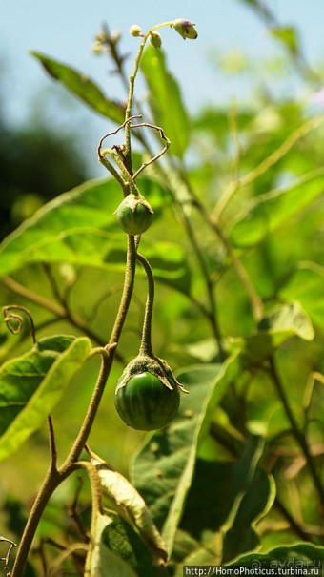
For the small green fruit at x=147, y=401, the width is 2 centimetres.
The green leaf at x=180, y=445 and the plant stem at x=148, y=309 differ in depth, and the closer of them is the plant stem.
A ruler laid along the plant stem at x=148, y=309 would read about 4 centimetres.
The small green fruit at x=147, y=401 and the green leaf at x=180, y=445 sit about 15 centimetres from each other.
